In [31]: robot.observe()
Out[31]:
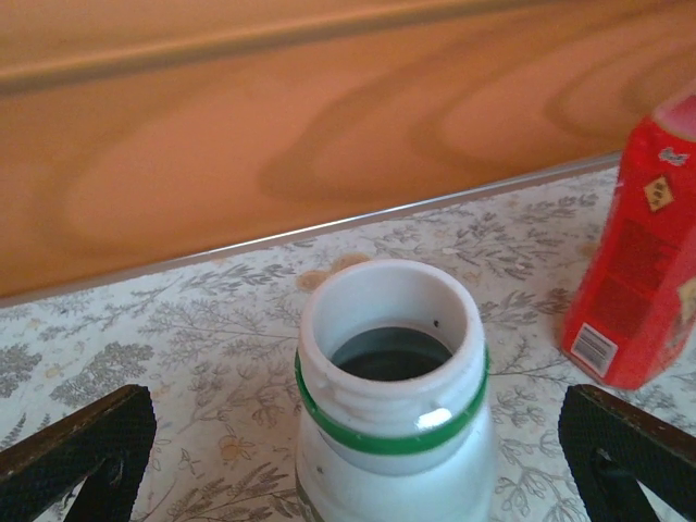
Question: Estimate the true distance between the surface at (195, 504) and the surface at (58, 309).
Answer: 0.249m.

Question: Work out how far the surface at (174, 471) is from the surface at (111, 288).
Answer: 0.215m.

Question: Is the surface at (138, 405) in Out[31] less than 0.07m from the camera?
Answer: No.

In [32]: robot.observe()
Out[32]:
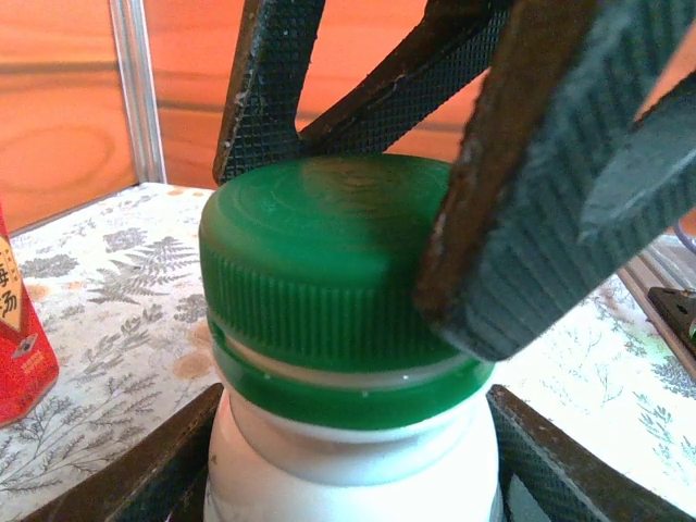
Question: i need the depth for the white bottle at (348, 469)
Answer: 0.060m.

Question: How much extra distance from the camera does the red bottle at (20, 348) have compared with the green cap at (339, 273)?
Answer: 0.207m.

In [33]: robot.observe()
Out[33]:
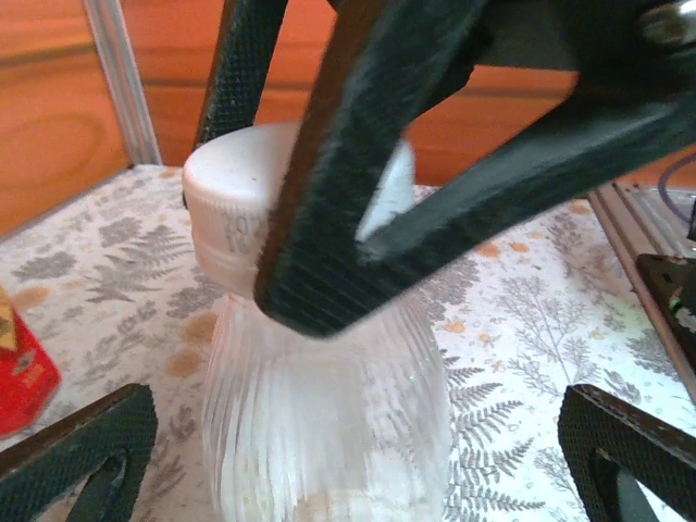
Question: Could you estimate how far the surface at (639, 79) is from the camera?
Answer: 0.062m.

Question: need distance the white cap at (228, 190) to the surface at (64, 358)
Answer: 0.367m.

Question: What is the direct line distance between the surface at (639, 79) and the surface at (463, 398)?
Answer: 0.279m.

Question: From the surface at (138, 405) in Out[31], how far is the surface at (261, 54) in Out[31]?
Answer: 0.353m.

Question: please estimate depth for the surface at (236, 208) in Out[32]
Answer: 0.060m.

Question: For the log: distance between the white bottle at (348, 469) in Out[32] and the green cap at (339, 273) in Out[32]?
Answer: 0.030m.

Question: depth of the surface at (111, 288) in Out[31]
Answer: 0.407m.

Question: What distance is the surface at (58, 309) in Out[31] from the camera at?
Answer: 0.389m.

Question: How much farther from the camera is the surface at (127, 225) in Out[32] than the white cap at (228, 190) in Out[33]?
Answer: 0.487m.

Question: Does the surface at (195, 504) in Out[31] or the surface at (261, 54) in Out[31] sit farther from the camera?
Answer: The surface at (261, 54) in Out[31].

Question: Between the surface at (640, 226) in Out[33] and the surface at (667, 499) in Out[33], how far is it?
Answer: 0.548m.

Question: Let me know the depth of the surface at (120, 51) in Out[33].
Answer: 0.666m.

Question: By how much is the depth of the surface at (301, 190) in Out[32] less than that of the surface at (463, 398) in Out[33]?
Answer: 0.242m.

